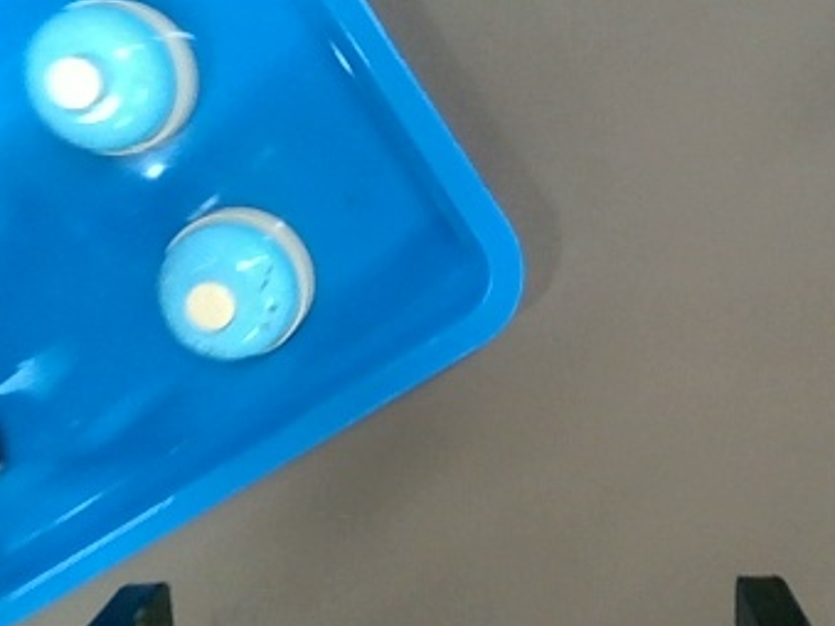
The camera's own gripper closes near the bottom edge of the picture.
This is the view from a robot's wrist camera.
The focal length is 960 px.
Your fingertips get to the tray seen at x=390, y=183 if you move the hand 4 centimeters left, 6 centimeters up and 26 centimeters forward.
